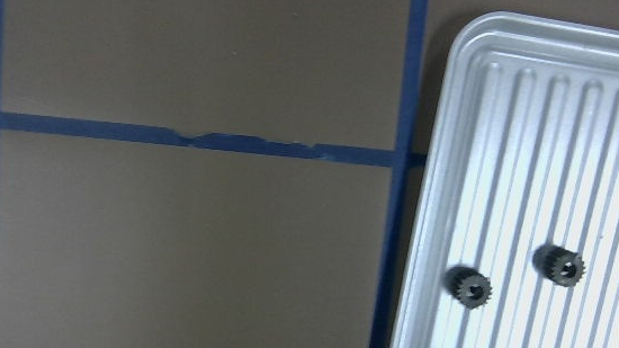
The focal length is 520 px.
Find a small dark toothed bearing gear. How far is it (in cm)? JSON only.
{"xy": [471, 285], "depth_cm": 30.9}
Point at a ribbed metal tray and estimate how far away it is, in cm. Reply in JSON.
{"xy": [545, 155], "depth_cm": 31.2}
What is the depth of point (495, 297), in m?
0.322
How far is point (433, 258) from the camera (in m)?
0.318
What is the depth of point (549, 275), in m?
0.312
